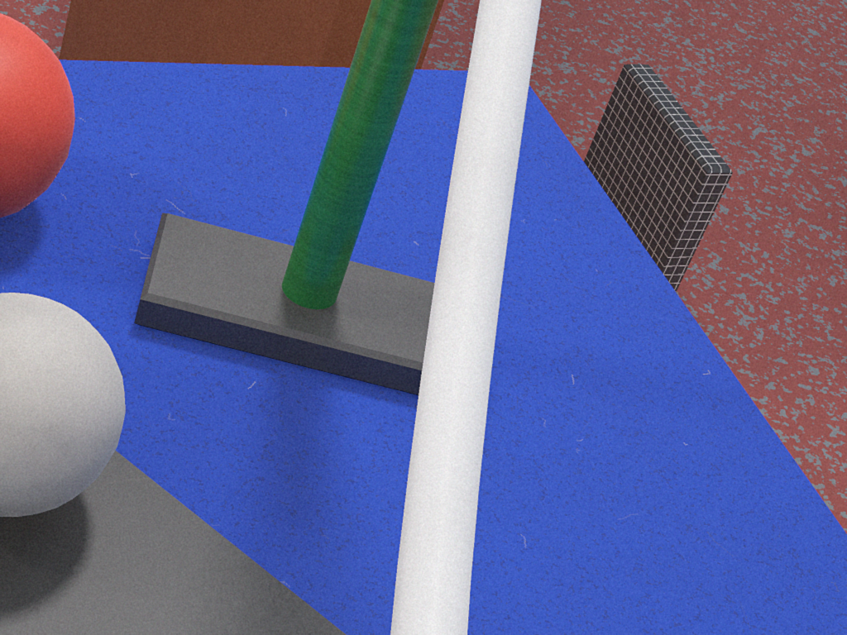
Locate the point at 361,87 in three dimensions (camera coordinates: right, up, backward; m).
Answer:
(-0.020, 0.075, -0.633)

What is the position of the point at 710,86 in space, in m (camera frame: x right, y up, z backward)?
(0.421, 0.339, -2.842)

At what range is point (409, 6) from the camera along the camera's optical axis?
61.2 cm

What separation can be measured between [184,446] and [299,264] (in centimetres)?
8.2

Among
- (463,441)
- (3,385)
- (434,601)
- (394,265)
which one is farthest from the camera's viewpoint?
(394,265)

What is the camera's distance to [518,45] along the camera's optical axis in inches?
15.35

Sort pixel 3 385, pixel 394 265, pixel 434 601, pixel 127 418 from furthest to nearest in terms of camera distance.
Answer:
pixel 394 265 > pixel 127 418 > pixel 3 385 > pixel 434 601

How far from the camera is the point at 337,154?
649 mm

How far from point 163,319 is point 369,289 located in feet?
0.258

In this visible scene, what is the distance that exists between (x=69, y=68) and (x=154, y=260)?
141 mm

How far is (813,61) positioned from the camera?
3002 mm

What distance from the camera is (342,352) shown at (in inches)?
26.70

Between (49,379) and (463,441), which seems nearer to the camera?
(463,441)

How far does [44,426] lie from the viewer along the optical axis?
54.9 centimetres

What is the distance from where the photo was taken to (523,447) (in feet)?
2.252

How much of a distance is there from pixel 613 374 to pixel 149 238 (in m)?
0.181

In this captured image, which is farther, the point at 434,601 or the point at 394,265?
the point at 394,265

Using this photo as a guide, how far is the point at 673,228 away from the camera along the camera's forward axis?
2070mm

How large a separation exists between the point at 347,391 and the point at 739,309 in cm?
178.1

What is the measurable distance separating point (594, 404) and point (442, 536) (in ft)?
1.308

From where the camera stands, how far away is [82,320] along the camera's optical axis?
1.889 feet

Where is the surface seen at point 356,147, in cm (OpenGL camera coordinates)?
(-2.2, 5.7, -64.5)
